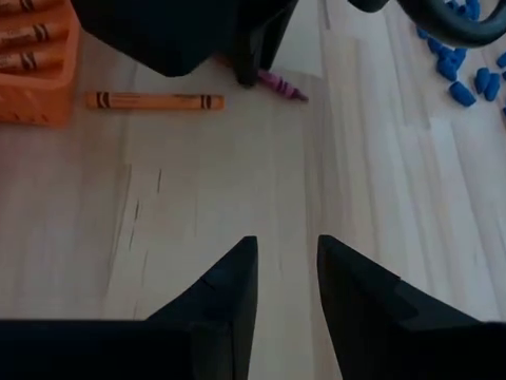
Tell me the horizontal and vertical moves to align the end effector with the orange crayon at (117,100). In cm, please.
Answer: 9.1 cm to the left / 3.5 cm up
Tell me the horizontal and vertical moves to align the end effector with the orange tray at (16,98). In cm, please.
Answer: 12.2 cm to the left / 4.1 cm up
The orange tray at (16,98): how far in front of the fingers, along the direction the hand points, in cm?
Answer: 6.7 cm
Would the hand remain short of the orange crayon at (117,100) following a 7 cm forward move along its axis? Answer yes or no.
Answer: Yes
